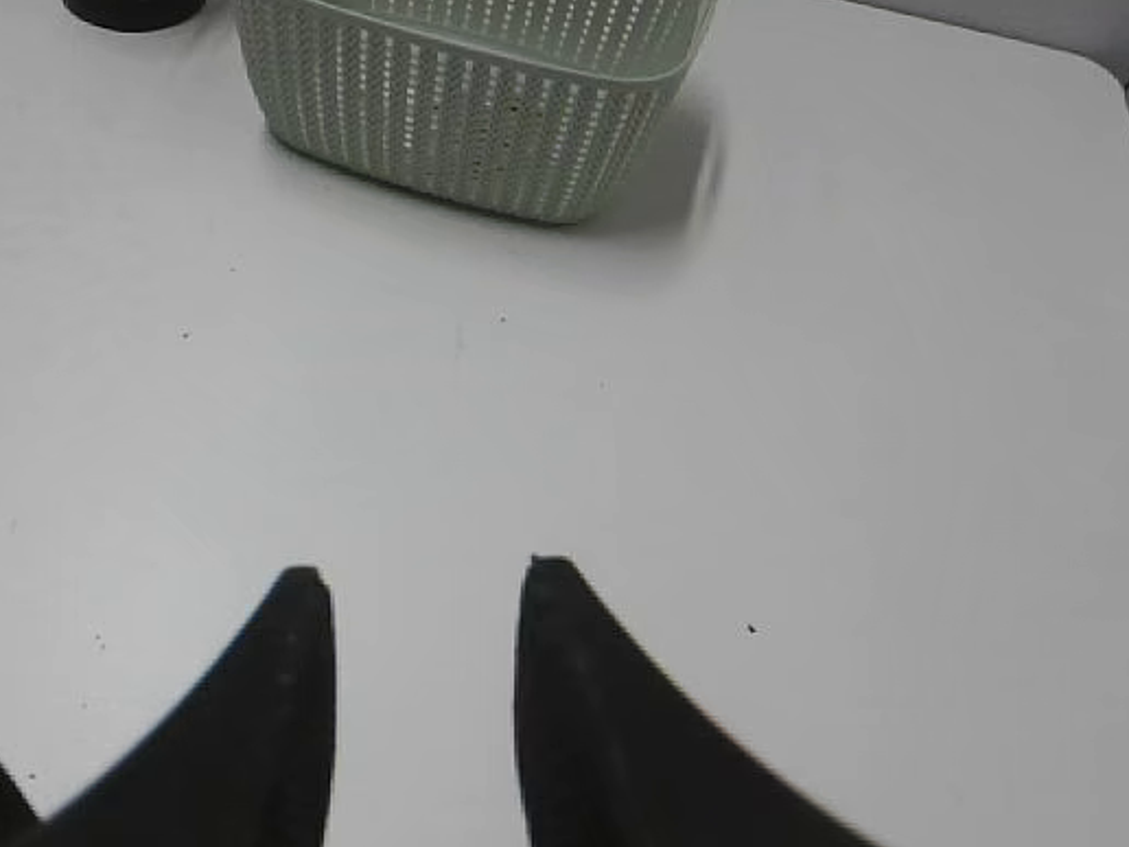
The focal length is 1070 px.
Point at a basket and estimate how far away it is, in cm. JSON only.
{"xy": [469, 60], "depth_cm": 42.1}
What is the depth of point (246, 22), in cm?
44.3
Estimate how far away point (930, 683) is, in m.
0.375
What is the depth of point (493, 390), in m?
0.436
